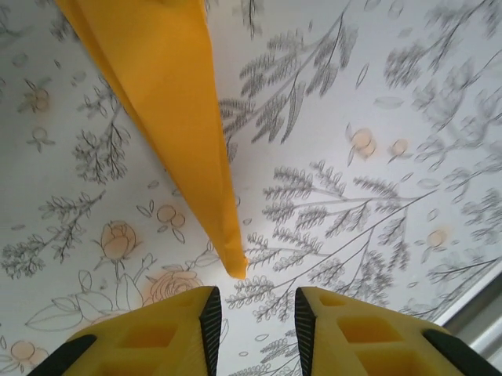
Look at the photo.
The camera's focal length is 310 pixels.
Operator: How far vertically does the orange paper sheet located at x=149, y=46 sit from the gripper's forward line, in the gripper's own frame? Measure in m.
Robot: up by 0.070
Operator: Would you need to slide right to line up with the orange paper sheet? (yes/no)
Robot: no
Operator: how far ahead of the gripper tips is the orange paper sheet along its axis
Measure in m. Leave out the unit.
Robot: 0.067
